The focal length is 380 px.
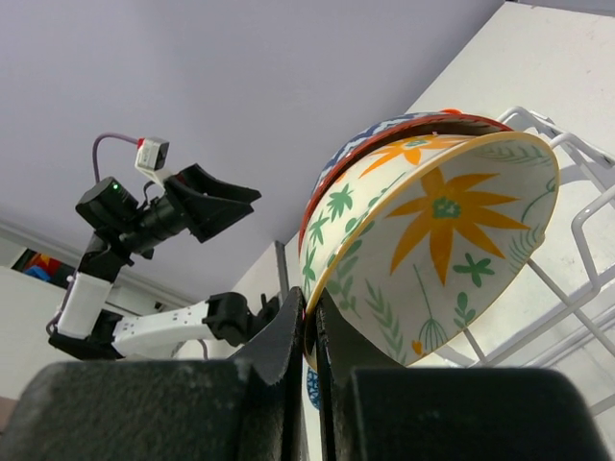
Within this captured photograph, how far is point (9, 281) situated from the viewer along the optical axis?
245.8cm

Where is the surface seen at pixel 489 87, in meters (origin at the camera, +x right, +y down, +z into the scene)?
(0.291, -0.248, 0.626)

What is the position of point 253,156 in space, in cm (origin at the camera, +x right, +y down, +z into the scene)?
(-14.3, -18.5, 86.9)

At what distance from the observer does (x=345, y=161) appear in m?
0.14

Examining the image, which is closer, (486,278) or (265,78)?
(486,278)

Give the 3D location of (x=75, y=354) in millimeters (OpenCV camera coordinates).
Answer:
(-454, 224, 708)

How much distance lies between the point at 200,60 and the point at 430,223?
0.71 m

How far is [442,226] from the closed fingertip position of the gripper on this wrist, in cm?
7.7

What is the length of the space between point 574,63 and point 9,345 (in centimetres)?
280.3

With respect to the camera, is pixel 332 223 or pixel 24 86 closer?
pixel 332 223

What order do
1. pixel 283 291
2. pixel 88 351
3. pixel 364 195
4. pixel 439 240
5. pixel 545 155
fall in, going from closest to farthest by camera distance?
pixel 364 195, pixel 545 155, pixel 439 240, pixel 88 351, pixel 283 291

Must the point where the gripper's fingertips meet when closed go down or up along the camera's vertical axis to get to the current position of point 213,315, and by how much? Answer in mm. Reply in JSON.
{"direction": "down", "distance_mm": 130}

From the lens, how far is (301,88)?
0.80 m

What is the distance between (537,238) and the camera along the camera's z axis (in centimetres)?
17.8

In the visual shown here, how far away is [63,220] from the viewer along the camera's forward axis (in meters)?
0.88

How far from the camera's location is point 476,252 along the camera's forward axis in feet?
0.62

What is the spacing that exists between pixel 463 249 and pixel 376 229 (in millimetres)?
48

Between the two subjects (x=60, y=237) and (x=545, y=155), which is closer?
(x=545, y=155)

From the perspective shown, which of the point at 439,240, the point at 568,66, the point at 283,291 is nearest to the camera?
the point at 439,240

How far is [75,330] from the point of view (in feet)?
2.25

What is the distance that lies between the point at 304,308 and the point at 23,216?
995mm

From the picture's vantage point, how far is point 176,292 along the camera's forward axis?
1062 mm

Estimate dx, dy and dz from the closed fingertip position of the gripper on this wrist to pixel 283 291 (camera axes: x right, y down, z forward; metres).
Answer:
(-0.069, 0.106, 0.703)

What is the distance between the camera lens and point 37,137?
2.527ft

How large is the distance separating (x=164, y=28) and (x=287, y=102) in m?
0.27

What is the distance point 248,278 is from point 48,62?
638 millimetres

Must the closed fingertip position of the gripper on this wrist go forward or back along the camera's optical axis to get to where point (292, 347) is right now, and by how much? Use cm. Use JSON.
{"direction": "back", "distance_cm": 6.4}
